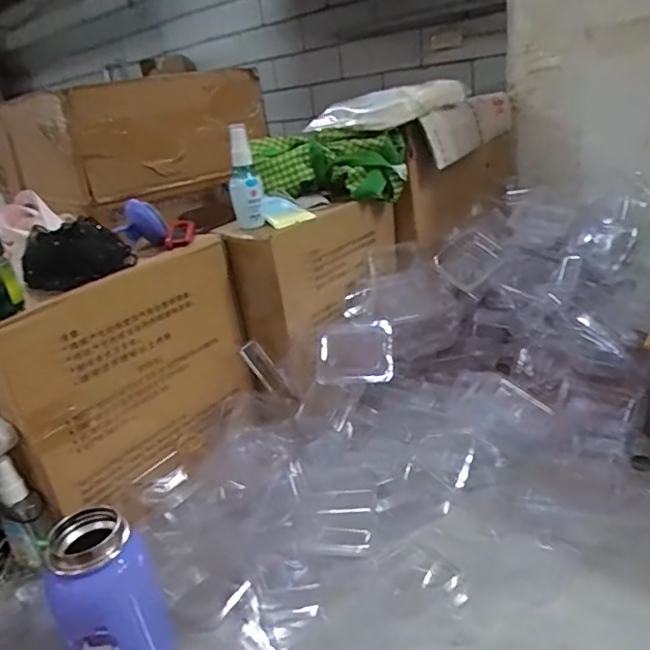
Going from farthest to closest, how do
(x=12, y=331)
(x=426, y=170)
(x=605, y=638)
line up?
(x=426, y=170), (x=12, y=331), (x=605, y=638)

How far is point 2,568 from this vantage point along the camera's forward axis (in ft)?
1.918

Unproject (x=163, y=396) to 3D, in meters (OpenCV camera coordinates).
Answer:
(-0.183, 0.081, 0.631)

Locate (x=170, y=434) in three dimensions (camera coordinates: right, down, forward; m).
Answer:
(-0.178, 0.127, 0.643)

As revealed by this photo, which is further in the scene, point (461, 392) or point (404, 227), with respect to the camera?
point (404, 227)

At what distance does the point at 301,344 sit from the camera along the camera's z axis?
700 mm

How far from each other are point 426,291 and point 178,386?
1.104 feet

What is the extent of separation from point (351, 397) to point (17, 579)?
0.391m

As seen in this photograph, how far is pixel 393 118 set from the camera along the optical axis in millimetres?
730

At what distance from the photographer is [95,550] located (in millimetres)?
393

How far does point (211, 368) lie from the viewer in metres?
0.677

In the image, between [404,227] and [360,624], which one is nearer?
[360,624]

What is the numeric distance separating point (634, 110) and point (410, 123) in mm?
401

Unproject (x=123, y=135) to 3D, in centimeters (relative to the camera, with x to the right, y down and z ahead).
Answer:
(-28.8, -27.1, 79.6)

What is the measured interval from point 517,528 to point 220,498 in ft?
1.023

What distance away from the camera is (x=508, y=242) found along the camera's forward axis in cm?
77.1

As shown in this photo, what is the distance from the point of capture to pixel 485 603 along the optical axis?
47.3 centimetres

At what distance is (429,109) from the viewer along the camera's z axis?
0.808 meters

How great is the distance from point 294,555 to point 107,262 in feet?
1.132

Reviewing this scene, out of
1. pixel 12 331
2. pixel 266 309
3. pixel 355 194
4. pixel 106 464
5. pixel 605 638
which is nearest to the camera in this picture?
pixel 605 638

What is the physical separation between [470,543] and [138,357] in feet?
1.270

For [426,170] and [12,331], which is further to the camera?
[426,170]

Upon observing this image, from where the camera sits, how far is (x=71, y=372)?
0.539 meters
